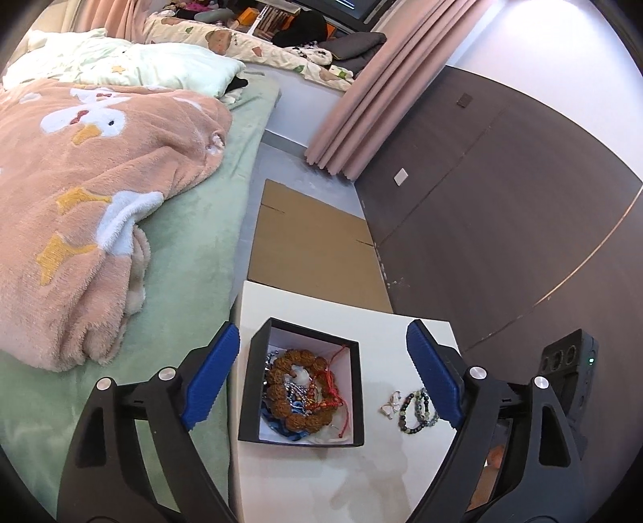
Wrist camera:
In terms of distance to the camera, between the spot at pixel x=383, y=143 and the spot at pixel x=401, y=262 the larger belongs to the spot at pixel x=383, y=143.
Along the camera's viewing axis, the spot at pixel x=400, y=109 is 1.3 metres out.
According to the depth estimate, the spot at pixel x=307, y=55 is 1.2 metres from the camera.
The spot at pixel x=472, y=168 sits 0.9 metres from the camera.
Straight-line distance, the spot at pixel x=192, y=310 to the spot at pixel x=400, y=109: 1.6 metres.
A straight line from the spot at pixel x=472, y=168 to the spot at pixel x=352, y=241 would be 0.7 metres long.
